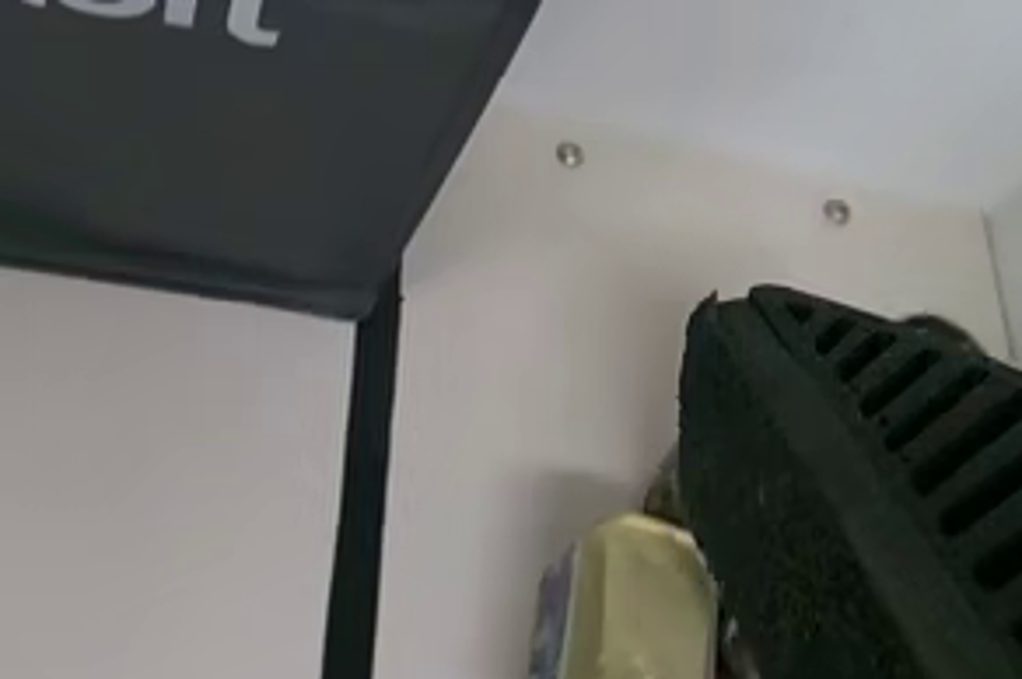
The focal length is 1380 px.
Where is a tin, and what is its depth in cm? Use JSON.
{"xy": [635, 631], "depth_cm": 49.8}
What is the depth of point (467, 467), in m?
0.568
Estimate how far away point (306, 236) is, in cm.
53.7
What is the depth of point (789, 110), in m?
0.649
